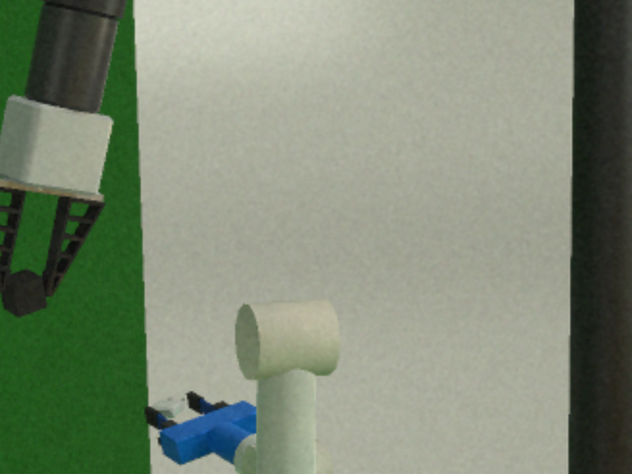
3D dist pixel (596, 436) to the block near (24, 293) (inches):
18.8
3D dist pixel (251, 473) to pixel (68, 58) (inches):
25.3
3D dist pixel (110, 18) to pixel (18, 137) (inches):
4.4
